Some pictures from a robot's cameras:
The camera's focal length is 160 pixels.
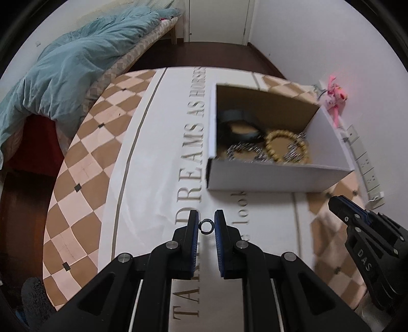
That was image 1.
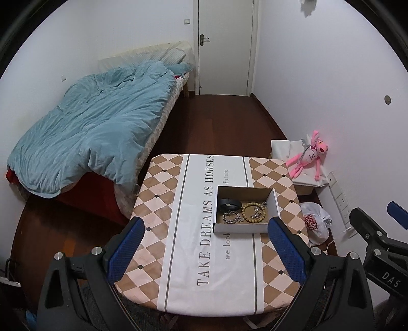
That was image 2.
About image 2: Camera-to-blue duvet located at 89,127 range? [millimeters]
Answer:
687 millimeters
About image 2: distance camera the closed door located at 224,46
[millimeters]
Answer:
1734 millimeters
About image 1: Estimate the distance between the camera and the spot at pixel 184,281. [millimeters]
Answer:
137 millimeters
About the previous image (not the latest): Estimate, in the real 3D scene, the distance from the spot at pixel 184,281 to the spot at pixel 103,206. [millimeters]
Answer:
135 millimeters
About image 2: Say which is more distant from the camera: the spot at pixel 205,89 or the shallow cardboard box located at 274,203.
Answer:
the spot at pixel 205,89
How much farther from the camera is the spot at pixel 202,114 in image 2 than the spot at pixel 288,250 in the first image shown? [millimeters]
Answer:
1703 millimeters
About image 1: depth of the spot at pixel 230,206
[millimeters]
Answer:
180 millimeters
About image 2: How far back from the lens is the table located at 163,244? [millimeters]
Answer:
400 millimeters
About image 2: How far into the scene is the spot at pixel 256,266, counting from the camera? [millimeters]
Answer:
355 millimeters
